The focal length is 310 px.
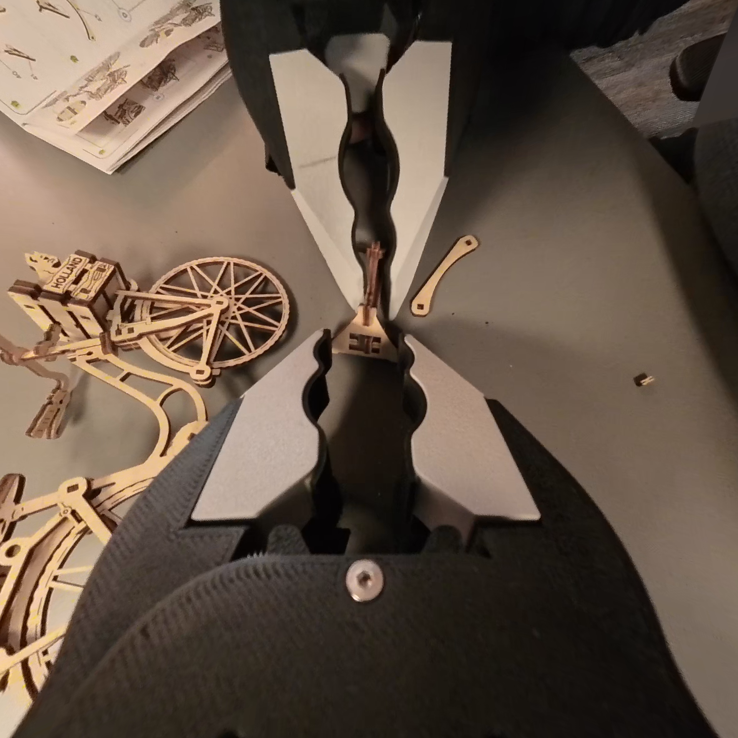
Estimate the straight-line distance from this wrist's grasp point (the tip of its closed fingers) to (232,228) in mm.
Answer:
107

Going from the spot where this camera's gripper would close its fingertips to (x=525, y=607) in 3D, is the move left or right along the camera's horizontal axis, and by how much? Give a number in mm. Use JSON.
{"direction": "right", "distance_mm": 24}

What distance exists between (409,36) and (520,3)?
14.8 centimetres

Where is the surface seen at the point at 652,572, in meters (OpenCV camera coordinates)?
(0.112, 0.081, 0.123)

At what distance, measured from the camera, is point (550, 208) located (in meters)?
0.177

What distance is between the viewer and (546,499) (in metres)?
0.067

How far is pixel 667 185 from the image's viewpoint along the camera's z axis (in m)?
0.179

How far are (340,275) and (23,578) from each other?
0.488 feet

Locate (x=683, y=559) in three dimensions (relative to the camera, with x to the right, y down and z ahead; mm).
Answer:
(126, 76, 124)

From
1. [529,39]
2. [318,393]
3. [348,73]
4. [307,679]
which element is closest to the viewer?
[307,679]

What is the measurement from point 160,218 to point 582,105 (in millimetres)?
274

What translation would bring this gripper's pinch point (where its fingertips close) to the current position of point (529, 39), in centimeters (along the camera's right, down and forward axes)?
(11.0, -21.0, 6.0)

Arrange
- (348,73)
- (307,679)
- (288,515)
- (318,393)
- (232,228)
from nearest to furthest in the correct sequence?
(307,679)
(288,515)
(318,393)
(348,73)
(232,228)

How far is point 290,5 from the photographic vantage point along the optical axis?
0.102 meters

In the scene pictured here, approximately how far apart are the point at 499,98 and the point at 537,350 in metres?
0.178

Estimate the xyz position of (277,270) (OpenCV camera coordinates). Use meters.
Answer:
(-0.050, -0.055, 0.171)

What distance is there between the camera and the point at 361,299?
5.71 inches

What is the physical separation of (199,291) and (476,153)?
184mm

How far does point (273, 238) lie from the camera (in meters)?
0.177

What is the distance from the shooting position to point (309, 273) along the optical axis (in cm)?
17.0

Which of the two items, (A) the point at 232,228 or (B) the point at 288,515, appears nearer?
(B) the point at 288,515

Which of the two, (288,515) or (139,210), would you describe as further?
(139,210)

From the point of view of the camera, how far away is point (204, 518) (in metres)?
0.063

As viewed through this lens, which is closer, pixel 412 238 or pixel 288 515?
pixel 288 515

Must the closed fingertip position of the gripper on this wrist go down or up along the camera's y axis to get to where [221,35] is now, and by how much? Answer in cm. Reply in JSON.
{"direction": "up", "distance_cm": 22.1}

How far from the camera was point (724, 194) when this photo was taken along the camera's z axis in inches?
6.04

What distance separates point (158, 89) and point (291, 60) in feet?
0.546
